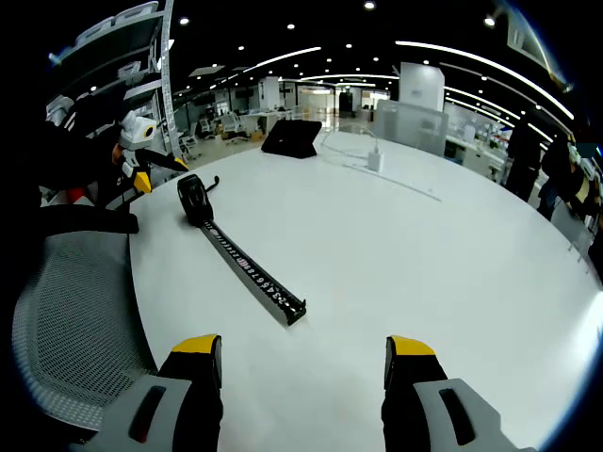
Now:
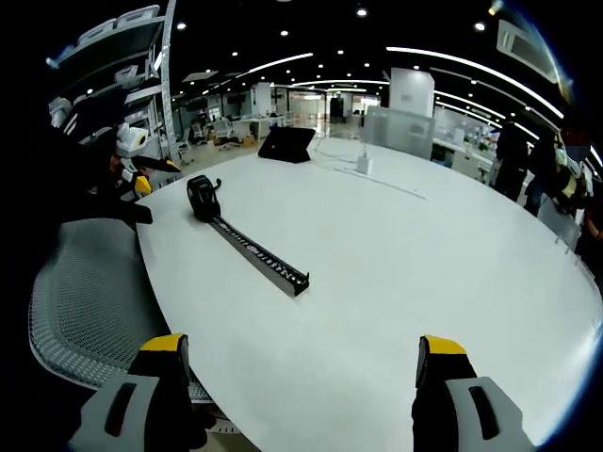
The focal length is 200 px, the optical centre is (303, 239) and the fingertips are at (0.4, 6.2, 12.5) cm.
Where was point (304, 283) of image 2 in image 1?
[299, 311]
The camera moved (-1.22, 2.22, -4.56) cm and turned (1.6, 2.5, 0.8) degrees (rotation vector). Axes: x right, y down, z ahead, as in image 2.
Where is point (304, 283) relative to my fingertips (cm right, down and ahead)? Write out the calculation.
Same point in image 1: (299, 311)
Lens distortion: small
Without the rotation = (299, 311) rotated by (-1.6, -2.5, -0.8) degrees = (291, 318)
Shift in y = 318 - 283 = 35 px
Pixels from centre = 318 - 239 = 79 px
Depth = (focal length · move down - pixels from centre · move ahead) / shift = (200 · 2.22 - 79 · (-4.56)) / 35 = (444 - (-360.24)) / 35 = 804.24 / 35 = 23.0 cm
Right of the camera = (x - centre x) · depth / focal length = (304 - 303) · 23.0 / 200 = 0.1 cm
Down from the camera = (y - centre y) · depth / focal length = (283 - 239) · 23.0 / 200 = 5.1 cm
From the fingertips = (right, down, depth) - fingertips = (0.1, 5.1, 23.0) - (0.4, 6.2, 12.5) = (-0.3, -1.1, 10.5) cm
Is that point where the fingertips would close? no
